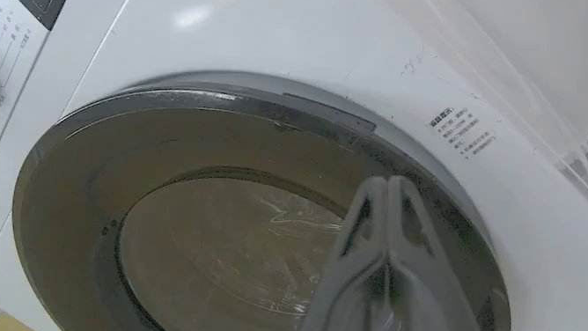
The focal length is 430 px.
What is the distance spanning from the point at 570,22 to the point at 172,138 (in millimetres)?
712

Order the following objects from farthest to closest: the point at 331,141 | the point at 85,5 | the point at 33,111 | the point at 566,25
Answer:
1. the point at 566,25
2. the point at 33,111
3. the point at 85,5
4. the point at 331,141

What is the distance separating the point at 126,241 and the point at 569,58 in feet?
2.522

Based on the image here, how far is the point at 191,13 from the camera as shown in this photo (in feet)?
1.108

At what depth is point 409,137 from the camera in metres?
0.334

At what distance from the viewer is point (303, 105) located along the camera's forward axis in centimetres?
31.2

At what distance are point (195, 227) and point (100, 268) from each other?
10.2 cm

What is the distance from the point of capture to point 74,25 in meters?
0.375

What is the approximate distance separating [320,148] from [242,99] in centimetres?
6.4

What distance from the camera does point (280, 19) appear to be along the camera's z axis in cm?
31.8

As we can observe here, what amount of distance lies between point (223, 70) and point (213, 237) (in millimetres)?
220

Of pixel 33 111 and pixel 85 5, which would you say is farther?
pixel 33 111

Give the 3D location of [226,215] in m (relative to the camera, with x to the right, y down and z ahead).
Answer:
(-0.070, 0.053, 0.485)

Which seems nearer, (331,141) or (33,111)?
(331,141)

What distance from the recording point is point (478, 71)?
34.1cm

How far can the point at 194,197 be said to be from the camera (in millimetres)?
474

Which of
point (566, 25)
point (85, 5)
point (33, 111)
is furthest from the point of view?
point (566, 25)

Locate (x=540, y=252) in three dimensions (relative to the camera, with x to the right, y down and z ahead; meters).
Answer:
(0.221, 0.079, 0.356)

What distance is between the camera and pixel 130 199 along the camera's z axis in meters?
0.427

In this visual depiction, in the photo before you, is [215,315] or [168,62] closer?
[168,62]

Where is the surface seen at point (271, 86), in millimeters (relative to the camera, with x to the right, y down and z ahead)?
(-16, -59, 333)

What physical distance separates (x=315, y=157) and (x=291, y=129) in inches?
1.08

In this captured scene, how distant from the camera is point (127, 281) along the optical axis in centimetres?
52.3
